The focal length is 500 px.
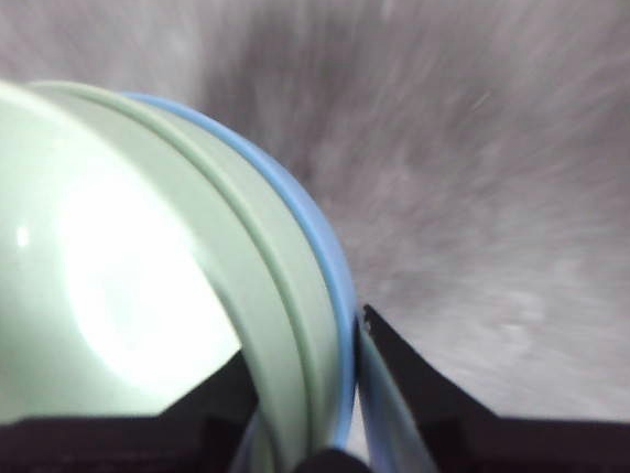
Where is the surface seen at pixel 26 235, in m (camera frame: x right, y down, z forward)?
(-0.087, 0.000, 0.153)

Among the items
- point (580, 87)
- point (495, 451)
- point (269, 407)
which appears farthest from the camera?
point (580, 87)

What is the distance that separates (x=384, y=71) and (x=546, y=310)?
0.10 meters

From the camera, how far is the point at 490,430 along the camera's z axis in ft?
0.23

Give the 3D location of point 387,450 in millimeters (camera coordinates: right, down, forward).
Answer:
(13, 39, 92)

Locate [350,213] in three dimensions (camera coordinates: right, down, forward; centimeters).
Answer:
(1.4, -0.9, 19.6)

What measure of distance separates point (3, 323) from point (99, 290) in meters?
0.03

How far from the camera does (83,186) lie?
0.15 metres

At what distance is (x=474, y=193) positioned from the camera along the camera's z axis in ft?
0.58

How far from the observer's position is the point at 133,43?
223 millimetres

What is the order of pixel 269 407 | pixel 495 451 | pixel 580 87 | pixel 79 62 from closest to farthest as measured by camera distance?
pixel 495 451, pixel 269 407, pixel 580 87, pixel 79 62

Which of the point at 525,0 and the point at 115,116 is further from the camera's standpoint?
the point at 525,0

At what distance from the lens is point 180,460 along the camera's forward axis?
0.06 metres

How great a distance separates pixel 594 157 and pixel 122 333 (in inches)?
6.54

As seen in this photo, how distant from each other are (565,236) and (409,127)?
0.07m

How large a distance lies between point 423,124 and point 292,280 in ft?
0.35

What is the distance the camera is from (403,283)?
0.19m

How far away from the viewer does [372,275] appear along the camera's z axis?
0.643 feet

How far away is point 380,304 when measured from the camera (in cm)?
19.6

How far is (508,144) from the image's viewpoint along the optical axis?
17.2 cm

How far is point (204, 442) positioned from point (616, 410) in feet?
0.52

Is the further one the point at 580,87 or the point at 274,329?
the point at 580,87

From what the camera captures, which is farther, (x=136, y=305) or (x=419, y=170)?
(x=419, y=170)
